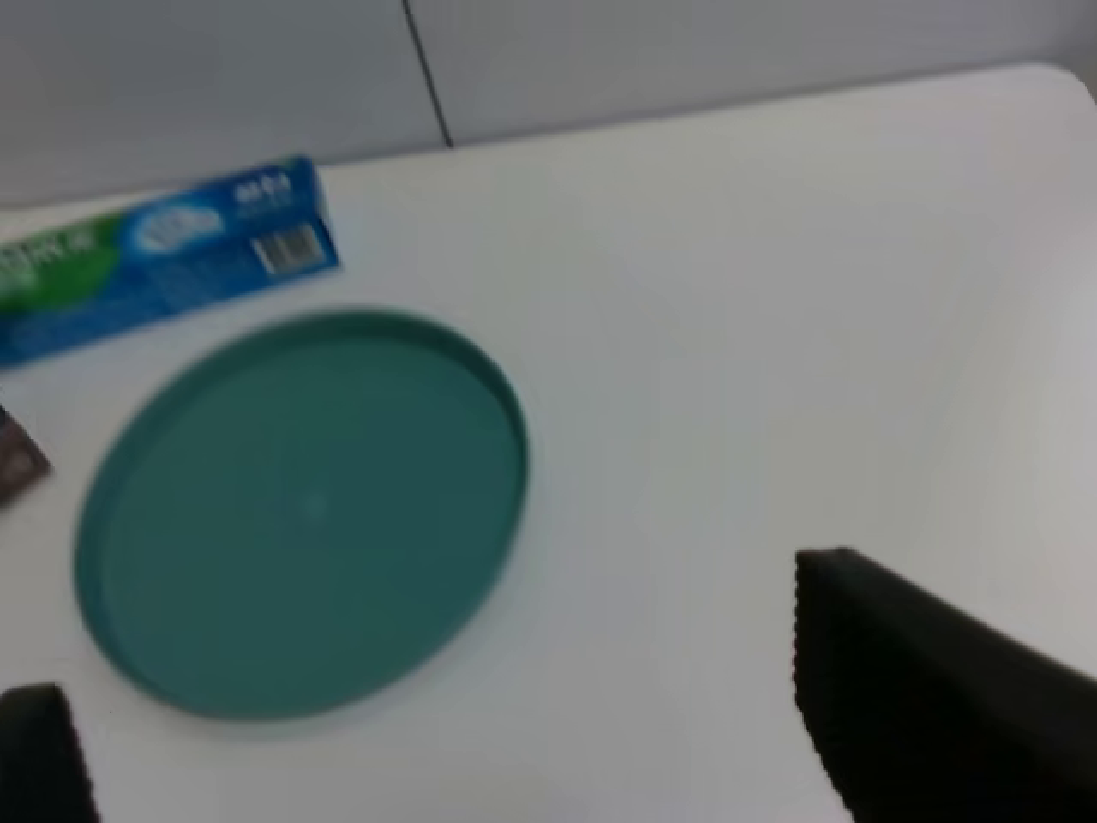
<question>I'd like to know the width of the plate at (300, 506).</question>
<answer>about 20.3 cm</answer>
